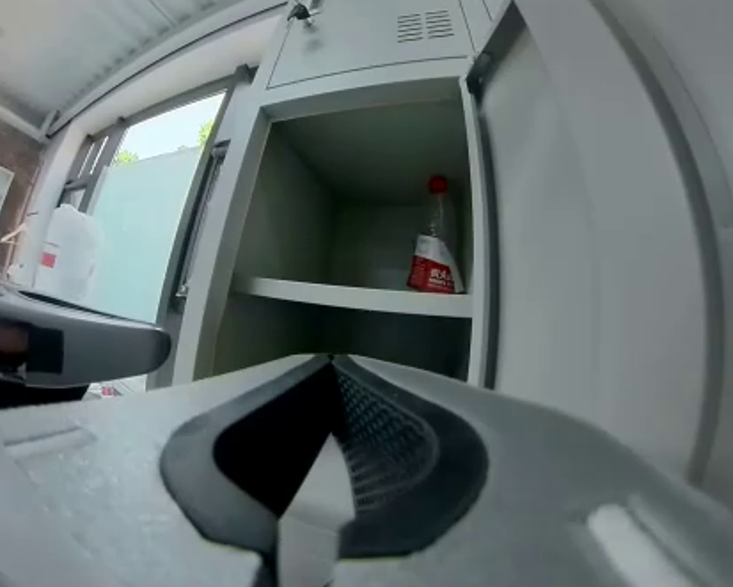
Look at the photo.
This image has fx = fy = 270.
Operator: Along the viewing direction, how far away is pixel (242, 25)? Tell me briefly.
Robot: About 953 mm.
Operator: Where in the image can you see a red-labelled bottle?
Robot: (430, 249)
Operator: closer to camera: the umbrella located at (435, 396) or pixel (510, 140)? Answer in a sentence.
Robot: No umbrella in view, so I can't say.
Operator: How far is pixel (181, 373) from me, looking through this camera? Tell me briefly.
Robot: 242 mm.
